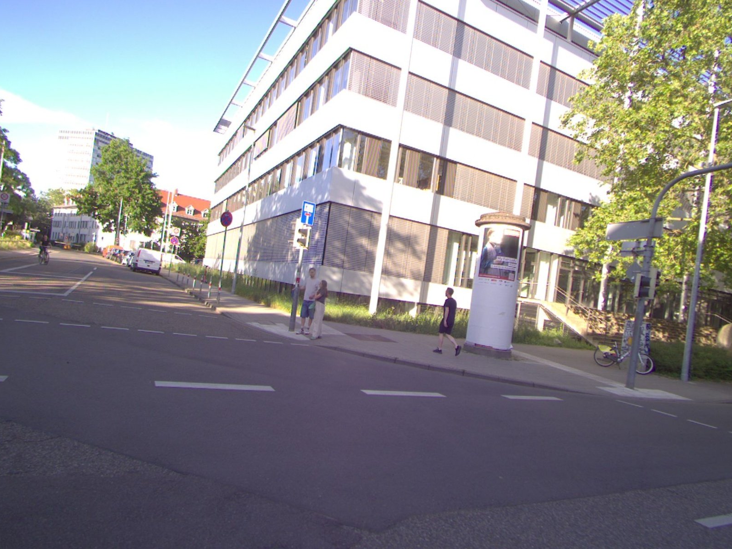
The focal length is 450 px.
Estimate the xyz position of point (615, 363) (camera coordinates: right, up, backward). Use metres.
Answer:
(8.32, -2.86, -14.88)

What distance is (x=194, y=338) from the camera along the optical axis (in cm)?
956

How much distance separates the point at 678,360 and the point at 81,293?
19980 millimetres

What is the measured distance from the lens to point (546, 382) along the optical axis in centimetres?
1050

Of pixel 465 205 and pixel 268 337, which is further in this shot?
pixel 465 205

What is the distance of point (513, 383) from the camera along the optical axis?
10001 mm

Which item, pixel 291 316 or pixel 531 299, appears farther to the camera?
pixel 531 299

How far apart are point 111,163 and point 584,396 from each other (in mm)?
85796

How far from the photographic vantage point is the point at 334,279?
2278cm

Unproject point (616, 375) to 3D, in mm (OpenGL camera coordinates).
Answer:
(7734, -2987, -13753)

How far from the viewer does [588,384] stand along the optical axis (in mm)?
11265

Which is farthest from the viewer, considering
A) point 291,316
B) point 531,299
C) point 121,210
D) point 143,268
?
point 121,210

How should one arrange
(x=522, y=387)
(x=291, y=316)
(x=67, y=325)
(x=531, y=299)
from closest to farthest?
(x=67, y=325) < (x=522, y=387) < (x=291, y=316) < (x=531, y=299)

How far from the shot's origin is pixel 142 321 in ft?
35.5

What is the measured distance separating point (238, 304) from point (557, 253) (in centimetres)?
2105

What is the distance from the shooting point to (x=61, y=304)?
11.6 m

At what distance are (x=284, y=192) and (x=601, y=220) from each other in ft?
65.6

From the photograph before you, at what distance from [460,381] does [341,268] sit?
47.0 feet

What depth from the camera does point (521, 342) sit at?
18.6 meters

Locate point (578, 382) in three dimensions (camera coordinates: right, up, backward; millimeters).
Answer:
(5376, -2626, -11320)

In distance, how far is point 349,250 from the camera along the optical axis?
76.3ft

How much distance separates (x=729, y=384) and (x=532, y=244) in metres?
14.5

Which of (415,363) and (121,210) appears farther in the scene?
(121,210)
